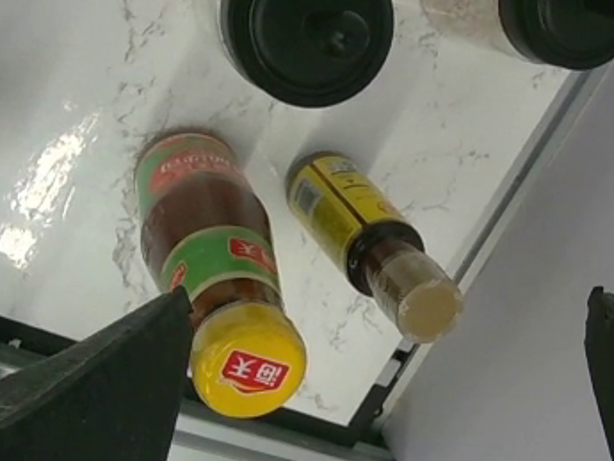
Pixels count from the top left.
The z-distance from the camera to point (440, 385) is 497 millimeters.
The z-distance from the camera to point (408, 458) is 499 millimeters.
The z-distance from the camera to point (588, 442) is 372 millimeters.
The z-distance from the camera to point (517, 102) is 407 millimeters.
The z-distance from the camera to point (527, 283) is 459 millimeters.
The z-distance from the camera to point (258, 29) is 249 millimeters.
